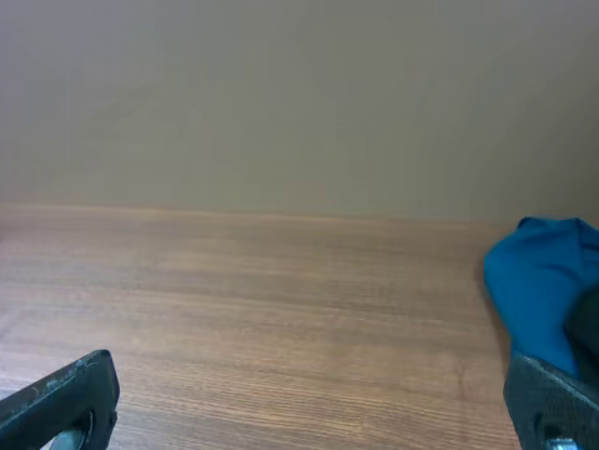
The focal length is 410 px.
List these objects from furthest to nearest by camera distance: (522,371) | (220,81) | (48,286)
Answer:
(220,81), (48,286), (522,371)

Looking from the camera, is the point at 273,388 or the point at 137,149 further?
the point at 137,149

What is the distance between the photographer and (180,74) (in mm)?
586

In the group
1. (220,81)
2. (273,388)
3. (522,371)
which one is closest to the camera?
(522,371)

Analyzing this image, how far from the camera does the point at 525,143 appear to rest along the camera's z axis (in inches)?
20.87

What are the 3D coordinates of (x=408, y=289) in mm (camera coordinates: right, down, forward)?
(123, 72, 449)

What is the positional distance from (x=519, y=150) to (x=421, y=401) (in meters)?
0.39

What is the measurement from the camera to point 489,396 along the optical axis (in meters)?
0.31

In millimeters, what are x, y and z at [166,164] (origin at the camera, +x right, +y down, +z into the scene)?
(-211, -97, 658)

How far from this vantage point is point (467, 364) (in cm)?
34.3

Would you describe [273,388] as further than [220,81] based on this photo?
No

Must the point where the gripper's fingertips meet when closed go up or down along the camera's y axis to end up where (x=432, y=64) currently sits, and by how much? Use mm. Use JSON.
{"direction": "up", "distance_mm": 241}

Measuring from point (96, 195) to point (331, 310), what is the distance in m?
0.50

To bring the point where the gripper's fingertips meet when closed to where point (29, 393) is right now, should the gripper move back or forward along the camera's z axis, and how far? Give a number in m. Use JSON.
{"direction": "back", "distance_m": 0.023}

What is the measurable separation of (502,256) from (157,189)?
530 mm

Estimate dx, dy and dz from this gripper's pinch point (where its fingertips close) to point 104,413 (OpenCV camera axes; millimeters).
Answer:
(-48, 7, -4)

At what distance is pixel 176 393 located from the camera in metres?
0.33

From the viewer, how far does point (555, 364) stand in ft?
1.01

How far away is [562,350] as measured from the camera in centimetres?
31.9

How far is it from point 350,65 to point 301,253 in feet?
0.84

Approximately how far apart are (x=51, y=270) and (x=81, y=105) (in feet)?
0.89

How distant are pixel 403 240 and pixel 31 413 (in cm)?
52.2

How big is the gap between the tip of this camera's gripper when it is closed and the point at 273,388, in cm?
26.0

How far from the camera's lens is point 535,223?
1.700 feet

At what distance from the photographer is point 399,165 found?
581mm

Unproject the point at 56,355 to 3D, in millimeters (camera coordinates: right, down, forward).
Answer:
(-223, 120, 383)
